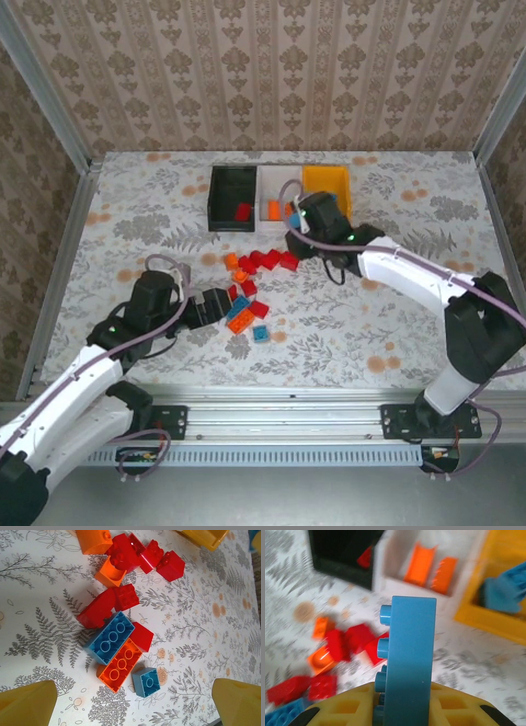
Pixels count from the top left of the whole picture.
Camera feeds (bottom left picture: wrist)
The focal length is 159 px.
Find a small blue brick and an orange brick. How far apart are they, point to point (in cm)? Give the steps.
Small blue brick: at (146, 681), depth ≈ 21.9 cm
Orange brick: at (120, 664), depth ≈ 20.3 cm
Difference across the image ≈ 4.4 cm
Depth difference = 21.9 - 20.3 = 1.6 cm
Distance = √(difference across the image² + depth difference²) = √(4.4² + 1.6²) = 4.7 cm
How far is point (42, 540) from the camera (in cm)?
18.0
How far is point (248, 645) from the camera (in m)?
0.516
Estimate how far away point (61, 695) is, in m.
0.173
